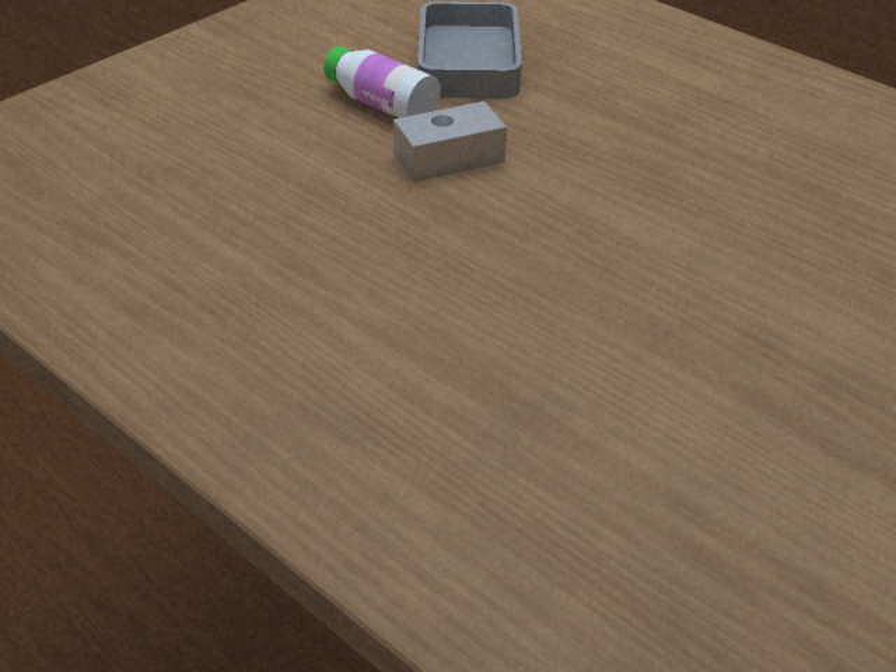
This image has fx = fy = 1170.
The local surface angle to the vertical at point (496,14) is 0°.
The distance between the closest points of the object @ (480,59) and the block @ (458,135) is 0.061 m.
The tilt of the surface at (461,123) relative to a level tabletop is 1°.
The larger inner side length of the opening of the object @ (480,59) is 0.122 m.
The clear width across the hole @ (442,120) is 0.018 m.
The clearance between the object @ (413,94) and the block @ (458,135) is 0.025 m.
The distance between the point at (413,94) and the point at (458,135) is 0.071 m.
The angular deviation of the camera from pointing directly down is 49°.
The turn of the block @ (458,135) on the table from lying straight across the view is 23°.
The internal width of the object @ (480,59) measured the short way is 0.079 m.
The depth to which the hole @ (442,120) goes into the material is 0.008 m.
